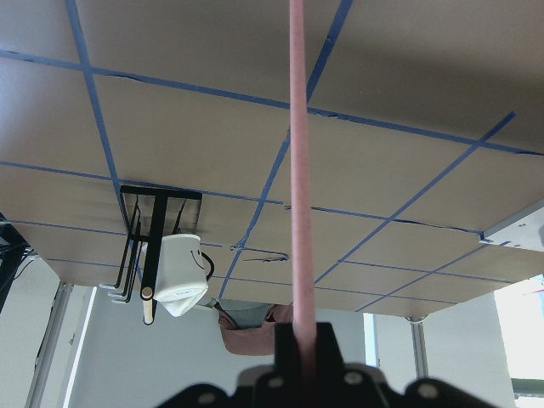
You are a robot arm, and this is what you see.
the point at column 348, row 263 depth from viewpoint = 94.1 cm.
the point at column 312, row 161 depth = 56.2 cm.
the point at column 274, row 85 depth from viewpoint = 43.1 cm.
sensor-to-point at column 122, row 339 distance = 213.3 cm.
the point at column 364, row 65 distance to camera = 40.0 cm.
